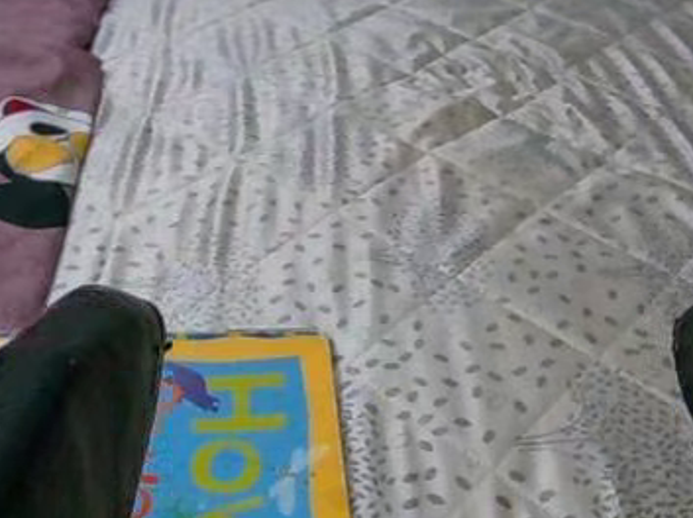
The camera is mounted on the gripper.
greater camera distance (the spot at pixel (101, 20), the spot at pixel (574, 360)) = The spot at pixel (101, 20)
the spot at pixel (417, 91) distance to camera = 65.4 centimeters
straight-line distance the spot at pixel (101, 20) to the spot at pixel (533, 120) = 39.7 centimeters
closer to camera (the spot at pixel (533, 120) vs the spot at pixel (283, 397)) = The spot at pixel (283, 397)
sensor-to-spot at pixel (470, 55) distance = 70.6 centimeters
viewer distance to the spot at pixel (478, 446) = 39.4 centimeters
